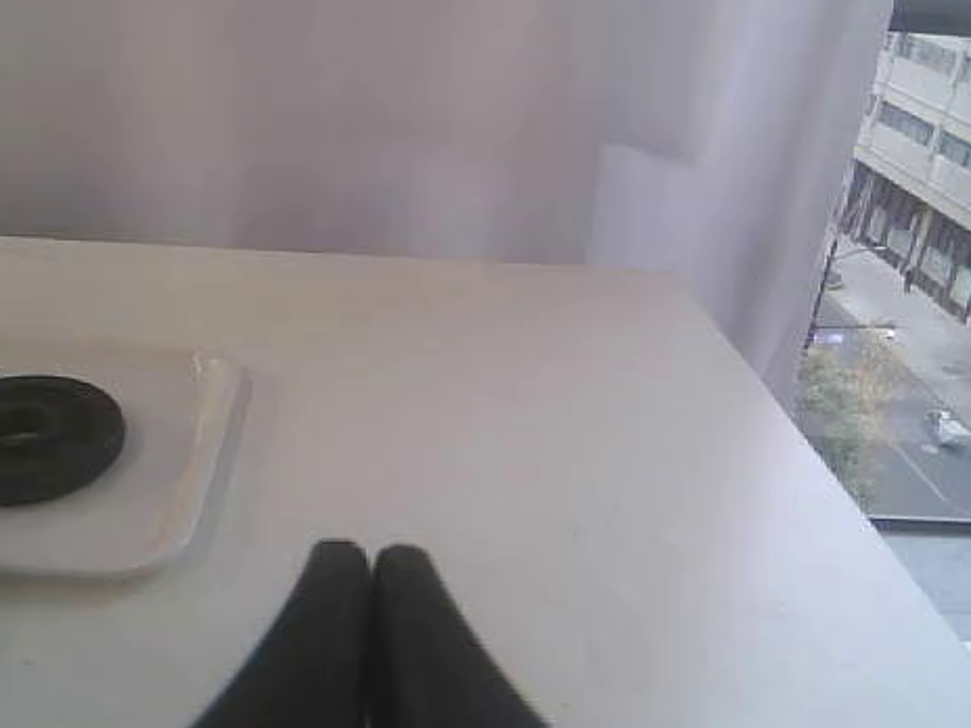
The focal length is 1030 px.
[request] Report the distance the plate at (x=19, y=436) lies ahead of the fingertips along the gripper's heading.
(A) 52.4 cm
(B) 81.5 cm
(C) 21.7 cm
(D) 33.7 cm
[reply] (D) 33.7 cm
[request] left shift needed to align gripper with the plate at (x=19, y=436)?
(A) Yes
(B) No
[reply] (A) Yes
